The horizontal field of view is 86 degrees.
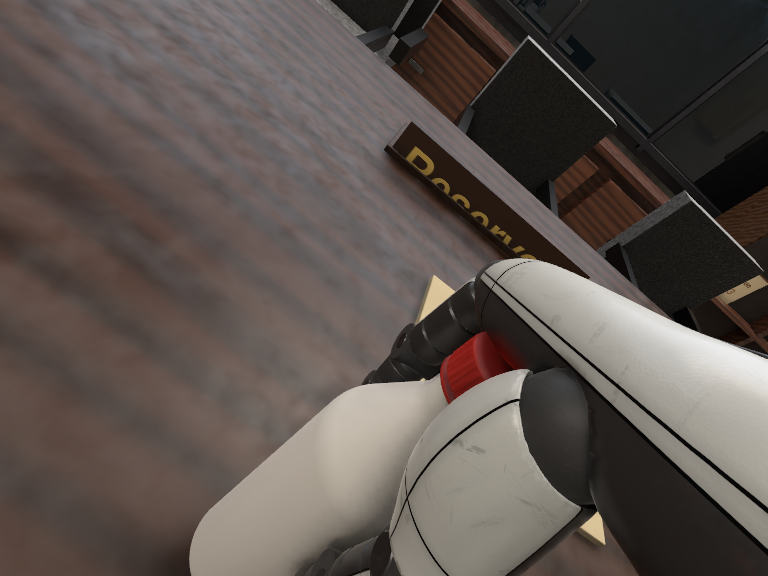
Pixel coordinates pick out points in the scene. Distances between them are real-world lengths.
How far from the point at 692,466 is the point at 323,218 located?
0.54m

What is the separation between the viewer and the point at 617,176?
2500 millimetres

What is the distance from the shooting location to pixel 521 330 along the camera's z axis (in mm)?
122

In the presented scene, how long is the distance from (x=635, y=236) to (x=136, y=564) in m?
2.33

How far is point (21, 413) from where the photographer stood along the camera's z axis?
10.66 inches

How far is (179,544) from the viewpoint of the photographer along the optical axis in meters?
0.28

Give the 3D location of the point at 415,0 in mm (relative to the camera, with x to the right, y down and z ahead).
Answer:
(158, -1438, 2043)

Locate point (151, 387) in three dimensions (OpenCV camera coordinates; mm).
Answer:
(-185, 79, 325)

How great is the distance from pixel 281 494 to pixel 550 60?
2.02m

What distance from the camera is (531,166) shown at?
2.00 meters

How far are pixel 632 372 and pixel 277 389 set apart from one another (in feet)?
1.14

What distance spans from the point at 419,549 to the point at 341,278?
42.8cm

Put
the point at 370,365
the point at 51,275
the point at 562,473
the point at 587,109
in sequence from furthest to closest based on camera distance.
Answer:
1. the point at 587,109
2. the point at 370,365
3. the point at 51,275
4. the point at 562,473

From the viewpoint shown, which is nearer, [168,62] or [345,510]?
[345,510]

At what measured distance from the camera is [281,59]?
0.77 m

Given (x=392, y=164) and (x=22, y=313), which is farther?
(x=392, y=164)

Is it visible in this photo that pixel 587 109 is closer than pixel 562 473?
No

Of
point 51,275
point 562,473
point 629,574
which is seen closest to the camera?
point 562,473

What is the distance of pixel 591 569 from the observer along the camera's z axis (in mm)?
490

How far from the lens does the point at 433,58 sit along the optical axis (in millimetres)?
2351

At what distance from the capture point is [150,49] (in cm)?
56.0

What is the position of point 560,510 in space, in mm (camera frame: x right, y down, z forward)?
(39, 50, 91)

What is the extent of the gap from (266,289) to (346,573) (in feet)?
1.12
